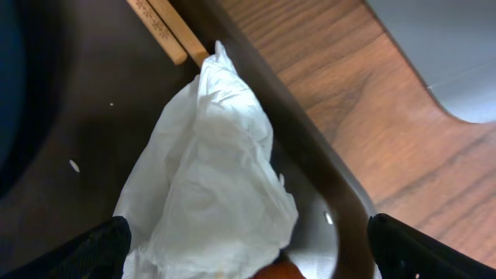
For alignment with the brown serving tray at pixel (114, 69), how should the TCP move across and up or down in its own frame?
Left: 6.4 cm; up: 5.0 cm.
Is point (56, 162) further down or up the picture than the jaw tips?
Up.
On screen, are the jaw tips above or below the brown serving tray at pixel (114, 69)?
Below.
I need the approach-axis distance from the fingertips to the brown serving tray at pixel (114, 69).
Around 5.1 cm.
